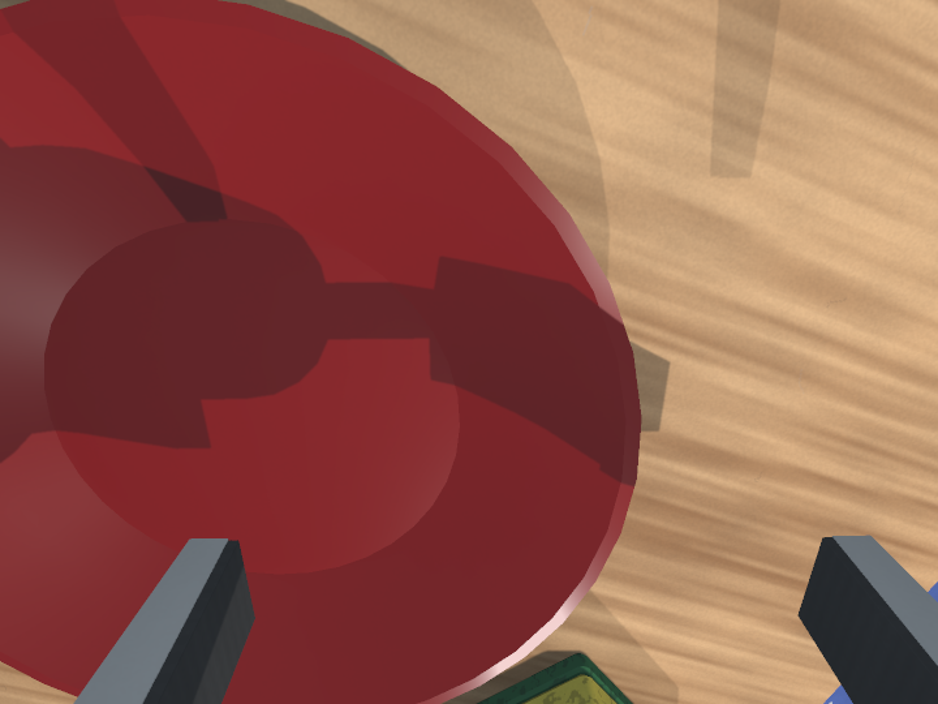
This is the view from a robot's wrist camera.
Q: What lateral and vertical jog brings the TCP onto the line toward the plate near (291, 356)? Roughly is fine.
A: left by 5 centimeters and up by 2 centimeters
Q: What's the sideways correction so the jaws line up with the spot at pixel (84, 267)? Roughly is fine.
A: left by 9 centimeters
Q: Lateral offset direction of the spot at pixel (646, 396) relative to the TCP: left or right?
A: right
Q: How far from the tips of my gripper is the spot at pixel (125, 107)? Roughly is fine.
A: 10 centimeters
